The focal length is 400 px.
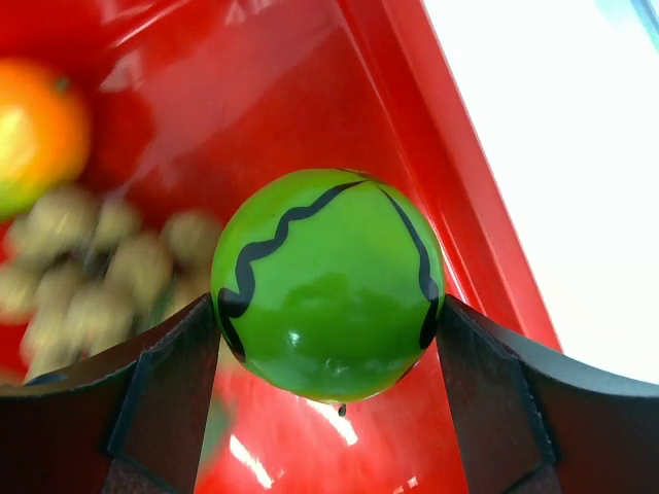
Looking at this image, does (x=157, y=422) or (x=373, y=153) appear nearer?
(x=157, y=422)

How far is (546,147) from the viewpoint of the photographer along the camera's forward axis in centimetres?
23.7

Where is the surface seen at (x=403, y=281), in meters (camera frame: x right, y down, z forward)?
(0.019, 0.008, 0.112)

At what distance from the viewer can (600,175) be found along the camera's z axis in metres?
0.238

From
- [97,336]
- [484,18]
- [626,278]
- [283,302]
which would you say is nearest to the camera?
[283,302]

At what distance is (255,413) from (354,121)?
206 millimetres

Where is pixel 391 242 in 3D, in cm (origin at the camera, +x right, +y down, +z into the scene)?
(1.6, -0.3, 11.4)

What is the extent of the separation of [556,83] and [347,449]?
10.66 inches

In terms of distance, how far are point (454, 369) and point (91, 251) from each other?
0.183 m

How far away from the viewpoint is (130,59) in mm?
229

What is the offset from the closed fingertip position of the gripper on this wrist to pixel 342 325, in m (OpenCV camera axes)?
(0.004, 0.001, -0.040)

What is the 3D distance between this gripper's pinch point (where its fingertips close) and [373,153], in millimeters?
118

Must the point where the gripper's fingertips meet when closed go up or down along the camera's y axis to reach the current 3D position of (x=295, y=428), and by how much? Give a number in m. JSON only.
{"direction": "down", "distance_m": 0.106}

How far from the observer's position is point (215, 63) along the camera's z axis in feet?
0.750

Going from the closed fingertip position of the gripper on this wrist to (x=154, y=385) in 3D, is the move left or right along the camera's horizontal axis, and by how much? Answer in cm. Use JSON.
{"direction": "left", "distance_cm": 3.7}

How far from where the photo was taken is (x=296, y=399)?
278 millimetres

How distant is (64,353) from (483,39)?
0.271 metres

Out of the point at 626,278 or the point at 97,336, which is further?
the point at 626,278

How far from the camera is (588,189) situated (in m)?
0.240

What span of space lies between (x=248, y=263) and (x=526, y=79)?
0.205 metres

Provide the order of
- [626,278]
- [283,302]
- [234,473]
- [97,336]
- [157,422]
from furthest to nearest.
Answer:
[234,473], [626,278], [97,336], [283,302], [157,422]

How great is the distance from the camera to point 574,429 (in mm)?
62

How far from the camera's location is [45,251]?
0.660ft

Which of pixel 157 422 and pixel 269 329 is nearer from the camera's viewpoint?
pixel 157 422

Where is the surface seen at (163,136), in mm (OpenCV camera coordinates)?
(-102, -69, 239)

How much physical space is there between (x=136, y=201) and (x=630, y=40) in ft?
0.995

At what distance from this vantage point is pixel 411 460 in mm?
285
